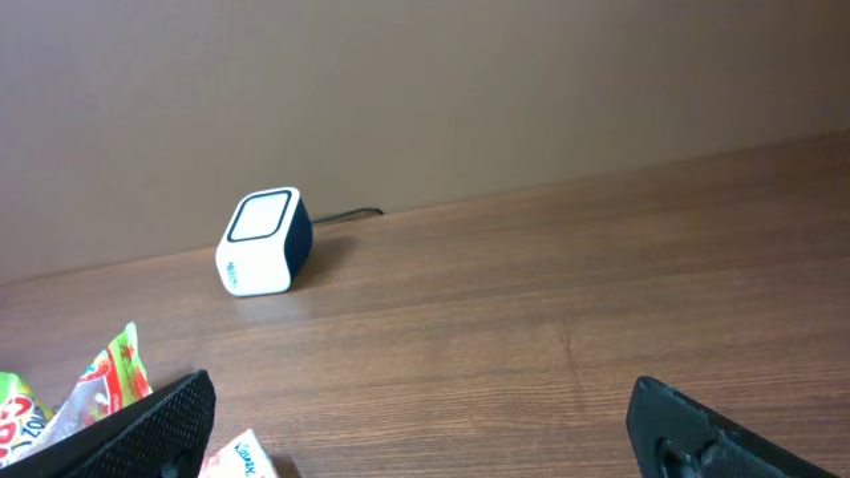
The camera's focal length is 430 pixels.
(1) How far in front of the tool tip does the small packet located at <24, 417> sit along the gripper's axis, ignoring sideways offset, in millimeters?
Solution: Around 165 millimeters
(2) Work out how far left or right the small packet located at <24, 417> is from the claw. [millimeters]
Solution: 303 millimeters to the left
